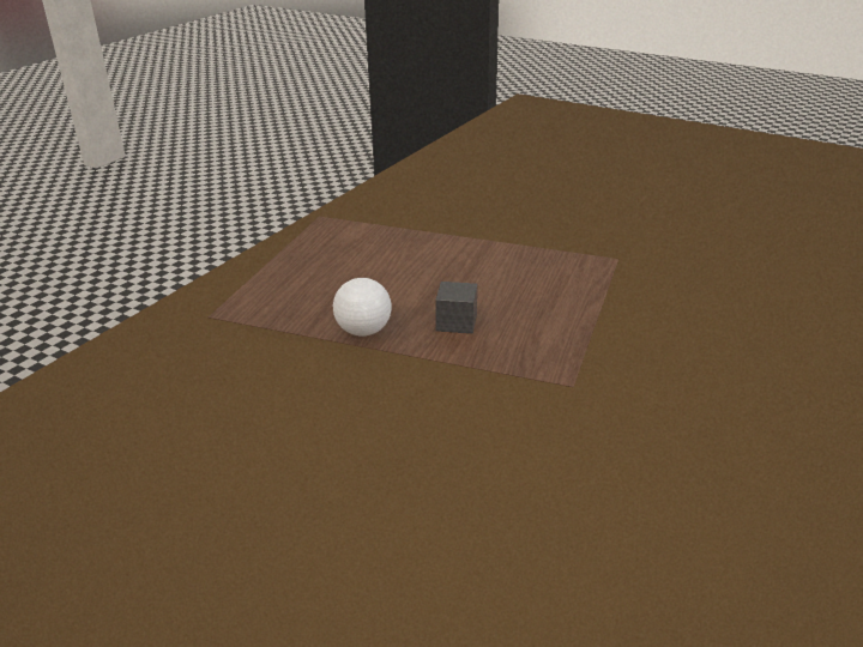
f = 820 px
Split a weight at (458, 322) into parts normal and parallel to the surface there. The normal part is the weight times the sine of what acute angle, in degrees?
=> 0
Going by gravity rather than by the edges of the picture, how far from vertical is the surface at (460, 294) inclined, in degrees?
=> 90
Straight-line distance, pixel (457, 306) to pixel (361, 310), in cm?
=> 9.4
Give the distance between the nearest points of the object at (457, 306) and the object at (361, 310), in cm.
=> 4.3
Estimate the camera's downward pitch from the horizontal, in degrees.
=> 32
